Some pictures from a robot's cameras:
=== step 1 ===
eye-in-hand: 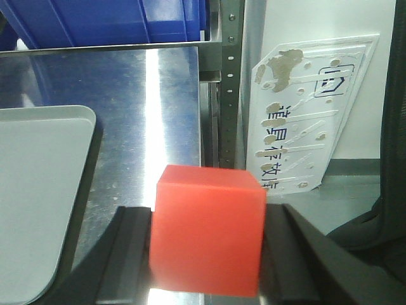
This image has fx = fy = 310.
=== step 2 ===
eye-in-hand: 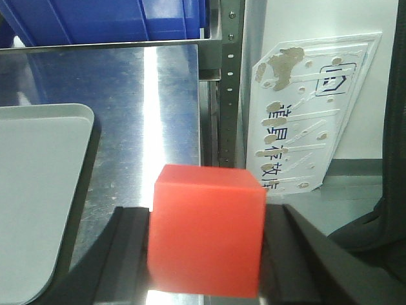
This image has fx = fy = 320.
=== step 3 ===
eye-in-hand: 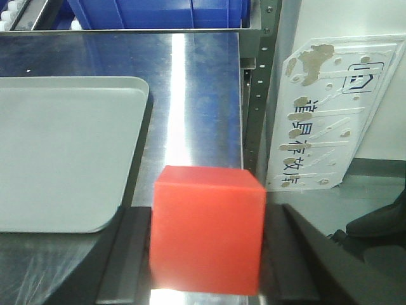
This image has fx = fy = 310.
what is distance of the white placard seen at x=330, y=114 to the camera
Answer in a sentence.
That's 95.4 cm.

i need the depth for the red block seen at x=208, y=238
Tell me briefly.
Roughly 9.0 cm from the viewpoint.

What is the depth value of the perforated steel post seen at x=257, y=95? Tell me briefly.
85.5 cm.

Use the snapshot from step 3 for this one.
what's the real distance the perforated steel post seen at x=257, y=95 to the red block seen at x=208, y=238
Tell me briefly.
Just about 79.4 cm.

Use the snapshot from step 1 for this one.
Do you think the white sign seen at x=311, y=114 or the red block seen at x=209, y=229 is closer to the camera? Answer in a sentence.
The red block is the nearer one.

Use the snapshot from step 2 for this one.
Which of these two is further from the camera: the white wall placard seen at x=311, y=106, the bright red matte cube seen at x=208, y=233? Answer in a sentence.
I'd go with the white wall placard.

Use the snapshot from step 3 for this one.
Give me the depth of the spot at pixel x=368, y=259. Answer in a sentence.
The depth is 51.3 cm.

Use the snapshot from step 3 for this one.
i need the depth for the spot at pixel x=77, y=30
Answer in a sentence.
It's 57.1 cm away.

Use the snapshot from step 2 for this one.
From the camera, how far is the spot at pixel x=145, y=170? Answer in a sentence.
That's 35.8 cm.

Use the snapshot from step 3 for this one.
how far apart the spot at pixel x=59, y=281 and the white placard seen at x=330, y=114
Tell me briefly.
86.9 cm

